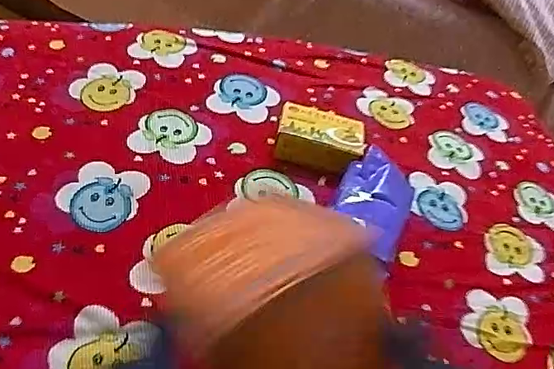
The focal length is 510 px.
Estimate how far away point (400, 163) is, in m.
0.269
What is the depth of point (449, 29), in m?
0.756
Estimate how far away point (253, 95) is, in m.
0.278
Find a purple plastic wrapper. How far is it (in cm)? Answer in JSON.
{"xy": [373, 193], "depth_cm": 21.9}
